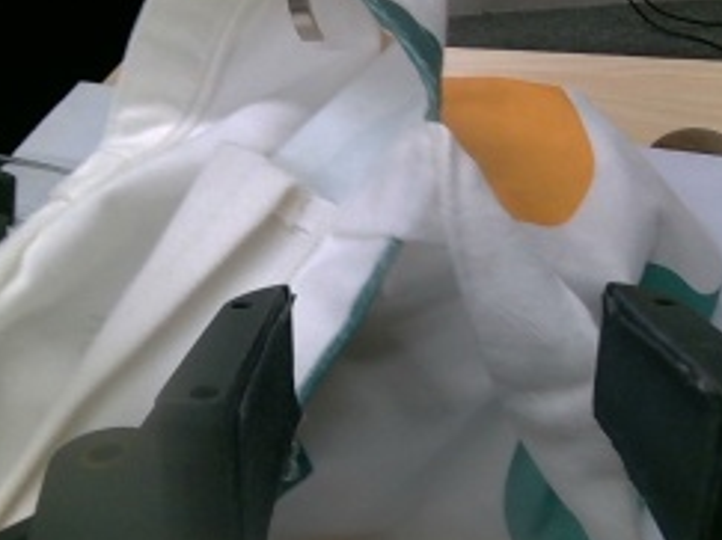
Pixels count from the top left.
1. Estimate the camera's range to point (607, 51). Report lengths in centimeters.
129.7
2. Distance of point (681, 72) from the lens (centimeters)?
39.6
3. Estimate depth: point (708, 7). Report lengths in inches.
50.1
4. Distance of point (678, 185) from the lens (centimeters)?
32.9
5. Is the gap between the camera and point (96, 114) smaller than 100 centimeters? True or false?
True
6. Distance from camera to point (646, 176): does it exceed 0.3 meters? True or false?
False
